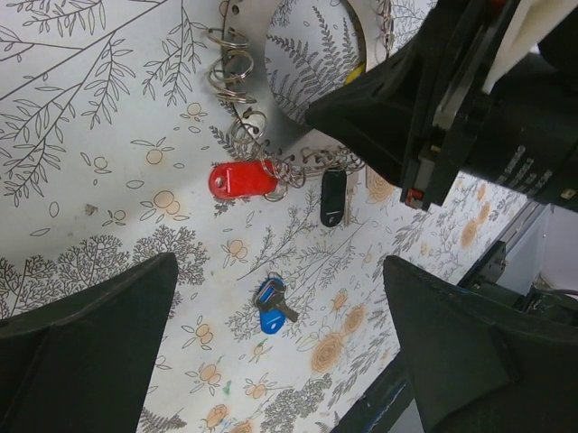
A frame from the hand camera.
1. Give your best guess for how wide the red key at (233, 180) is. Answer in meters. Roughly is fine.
It measures about 0.02 m.
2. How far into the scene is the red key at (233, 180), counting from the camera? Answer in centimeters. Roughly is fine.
I'd estimate 22 cm.
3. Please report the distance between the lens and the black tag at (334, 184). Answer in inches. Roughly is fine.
Estimated at 11 in.
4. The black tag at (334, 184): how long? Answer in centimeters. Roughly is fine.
Around 5 cm, longest side.
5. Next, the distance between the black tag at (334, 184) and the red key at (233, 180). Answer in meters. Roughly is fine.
That's roughly 0.09 m.
